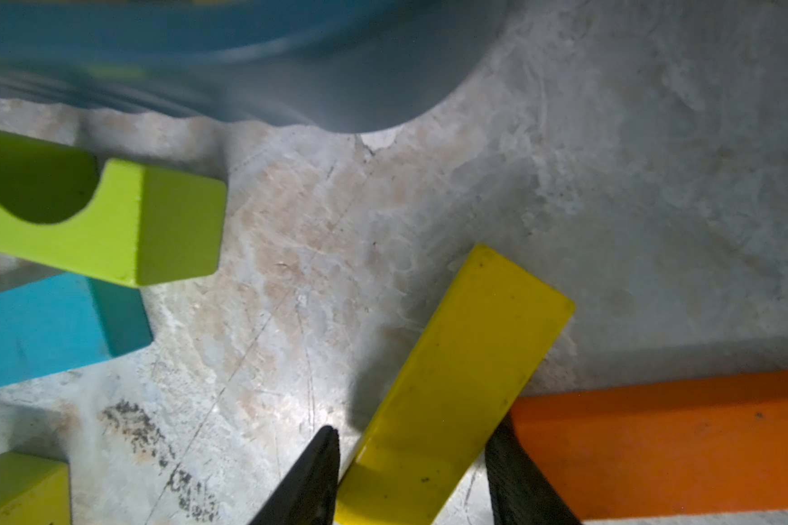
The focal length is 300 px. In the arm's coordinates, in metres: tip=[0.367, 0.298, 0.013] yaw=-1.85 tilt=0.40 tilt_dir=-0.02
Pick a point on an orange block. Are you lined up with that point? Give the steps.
Orange block: at (667, 445)
Going straight down, the gripper lands at: (404, 441)
Offset right in the image ≈ 0.071 m
Offset up in the image ≈ 0.008 m
Image right, in the arm's axes = (cos(yaw), sin(yaw)) = (cos(-1.85), sin(-1.85)) = (-0.276, -0.961)
Image up, in the arm's axes = (-sin(yaw), cos(yaw)) = (0.961, -0.276)
Move = offset right × image right + offset up × image up = 0.071 × (-0.276, -0.961) + 0.008 × (0.961, -0.276) = (-0.012, -0.070) m
Goal = tip + move = (0.367, 0.298) + (-0.012, -0.070) = (0.355, 0.228) m
Length of the move = √((-0.012)² + (-0.070)²) = 0.071 m
Lined up (within 0.02 m)? 0.071 ≥ 0.02, so no
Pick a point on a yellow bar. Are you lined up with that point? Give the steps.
Yellow bar: at (461, 374)
Going straight down, the gripper lands at: (404, 441)
Offset right in the image ≈ 0.017 m
Offset up in the image ≈ 0.023 m
Image right, in the arm's axes = (cos(yaw), sin(yaw)) = (cos(-1.85), sin(-1.85)) = (-0.276, -0.961)
Image up, in the arm's axes = (-sin(yaw), cos(yaw)) = (0.961, -0.276)
Move = offset right × image right + offset up × image up = 0.017 × (-0.276, -0.961) + 0.023 × (0.961, -0.276) = (0.017, -0.023) m
Goal = tip + move = (0.367, 0.298) + (0.017, -0.023) = (0.384, 0.275) m
Length of the move = √(0.017² + (-0.023)²) = 0.029 m
Lined up (within 0.02 m)? 0.029 ≥ 0.02, so no
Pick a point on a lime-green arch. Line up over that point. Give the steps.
Lime-green arch: at (97, 220)
Going straight down, the gripper lands at: (404, 441)
Offset right in the image ≈ -0.076 m
Offset up in the image ≈ 0.062 m
Image right, in the arm's axes = (cos(yaw), sin(yaw)) = (cos(-1.85), sin(-1.85)) = (-0.276, -0.961)
Image up, in the arm's axes = (-sin(yaw), cos(yaw)) = (0.961, -0.276)
Move = offset right × image right + offset up × image up = -0.076 × (-0.276, -0.961) + 0.062 × (0.961, -0.276) = (0.081, 0.056) m
Goal = tip + move = (0.367, 0.298) + (0.081, 0.056) = (0.448, 0.354) m
Length of the move = √(0.081² + 0.056²) = 0.098 m
Lined up to begin with (within 0.02 m)? 0.098 ≥ 0.02, so no
